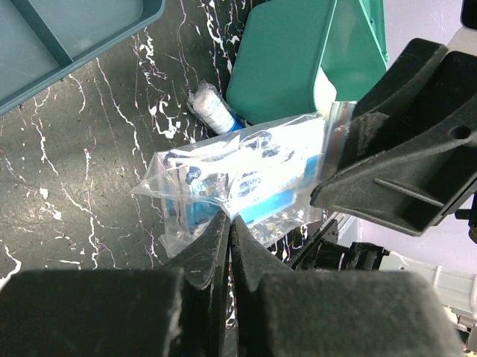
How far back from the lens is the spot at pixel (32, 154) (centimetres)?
22.1
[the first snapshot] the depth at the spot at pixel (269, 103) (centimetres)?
32.9
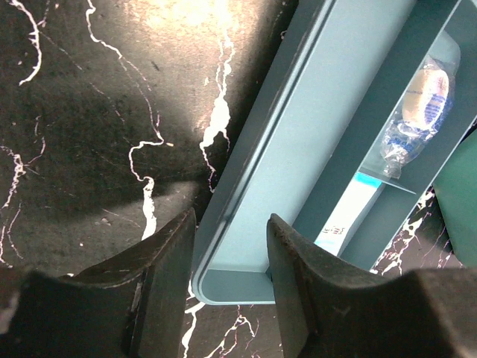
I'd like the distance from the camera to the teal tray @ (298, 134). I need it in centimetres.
17.9
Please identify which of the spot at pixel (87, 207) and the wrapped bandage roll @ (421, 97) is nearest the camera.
spot at pixel (87, 207)
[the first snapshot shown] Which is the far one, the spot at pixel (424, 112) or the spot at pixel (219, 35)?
spot at pixel (219, 35)
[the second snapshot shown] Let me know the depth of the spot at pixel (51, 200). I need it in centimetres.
14.0
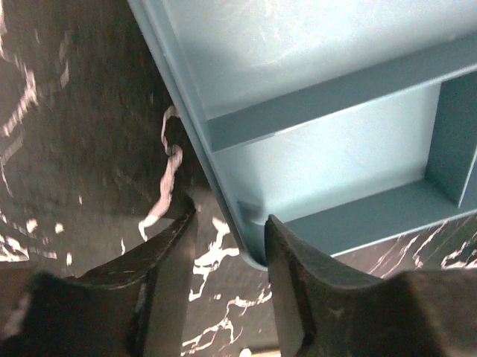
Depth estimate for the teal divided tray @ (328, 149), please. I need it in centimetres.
14.1
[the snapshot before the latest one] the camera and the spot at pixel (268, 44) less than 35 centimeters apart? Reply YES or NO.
YES
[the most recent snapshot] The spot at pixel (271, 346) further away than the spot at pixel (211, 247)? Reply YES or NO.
YES
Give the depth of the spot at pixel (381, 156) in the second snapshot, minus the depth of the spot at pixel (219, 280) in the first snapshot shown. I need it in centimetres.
12.8
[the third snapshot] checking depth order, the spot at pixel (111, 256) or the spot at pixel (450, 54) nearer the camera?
spot at pixel (450, 54)
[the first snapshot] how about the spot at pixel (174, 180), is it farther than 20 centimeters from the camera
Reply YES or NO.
NO
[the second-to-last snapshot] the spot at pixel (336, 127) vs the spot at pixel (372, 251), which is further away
spot at pixel (372, 251)
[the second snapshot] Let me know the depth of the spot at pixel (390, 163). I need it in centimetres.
21.0
